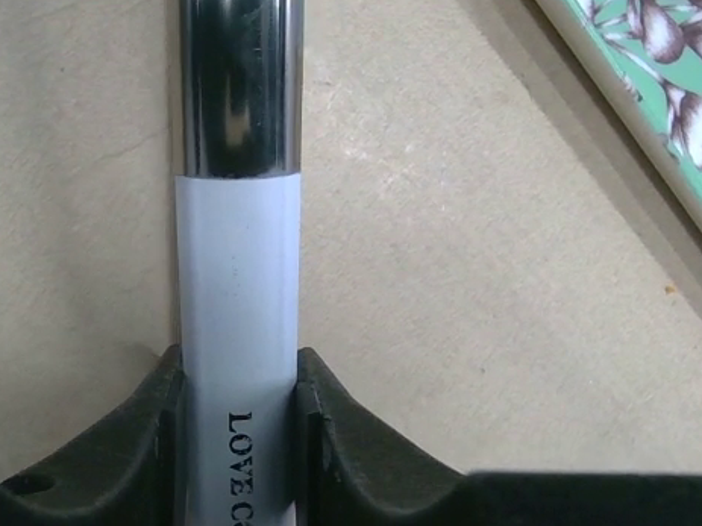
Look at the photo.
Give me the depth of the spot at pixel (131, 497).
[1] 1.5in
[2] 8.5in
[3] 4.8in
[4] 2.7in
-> 4
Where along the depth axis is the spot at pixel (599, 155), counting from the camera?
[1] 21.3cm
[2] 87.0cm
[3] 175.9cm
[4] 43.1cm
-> 1
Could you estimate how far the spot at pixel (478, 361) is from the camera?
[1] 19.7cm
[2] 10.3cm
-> 1
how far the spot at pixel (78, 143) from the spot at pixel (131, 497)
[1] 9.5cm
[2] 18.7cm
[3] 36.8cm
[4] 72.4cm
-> 1
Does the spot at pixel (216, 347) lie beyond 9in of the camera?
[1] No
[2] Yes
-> 1
